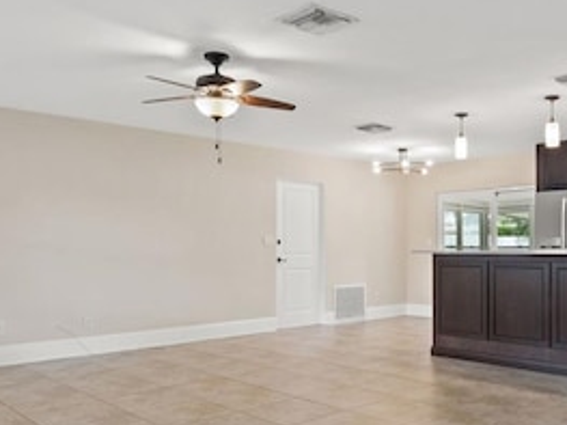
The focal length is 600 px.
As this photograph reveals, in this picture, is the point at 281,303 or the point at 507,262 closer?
the point at 507,262

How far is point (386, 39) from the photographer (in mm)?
4023

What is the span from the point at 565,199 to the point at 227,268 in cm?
430

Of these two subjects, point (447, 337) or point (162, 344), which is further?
point (162, 344)

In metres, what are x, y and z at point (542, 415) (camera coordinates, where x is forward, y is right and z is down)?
(3.75, 1.73, 1.36)

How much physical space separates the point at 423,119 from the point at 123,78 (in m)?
2.95

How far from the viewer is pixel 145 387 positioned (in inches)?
203

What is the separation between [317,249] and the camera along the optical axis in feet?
29.5

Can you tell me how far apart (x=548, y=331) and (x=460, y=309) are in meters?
0.97

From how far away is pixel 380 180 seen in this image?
9743 millimetres

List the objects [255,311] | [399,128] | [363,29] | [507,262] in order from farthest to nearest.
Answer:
[255,311]
[399,128]
[507,262]
[363,29]

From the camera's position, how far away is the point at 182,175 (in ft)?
25.0

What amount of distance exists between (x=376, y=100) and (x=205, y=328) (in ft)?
12.1

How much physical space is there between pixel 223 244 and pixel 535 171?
434 cm

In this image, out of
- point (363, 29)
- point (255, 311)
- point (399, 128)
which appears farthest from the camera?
point (255, 311)

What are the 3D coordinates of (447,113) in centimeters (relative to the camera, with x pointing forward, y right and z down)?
(604, 170, -101)

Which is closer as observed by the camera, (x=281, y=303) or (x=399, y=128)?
(x=399, y=128)

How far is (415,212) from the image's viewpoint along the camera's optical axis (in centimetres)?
998

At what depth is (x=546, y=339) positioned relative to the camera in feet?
16.4

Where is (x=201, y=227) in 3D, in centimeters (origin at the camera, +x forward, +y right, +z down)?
(774, -94, 20)

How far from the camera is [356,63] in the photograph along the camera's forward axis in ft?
15.0

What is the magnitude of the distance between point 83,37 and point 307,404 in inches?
115

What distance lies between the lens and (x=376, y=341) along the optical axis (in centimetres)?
712
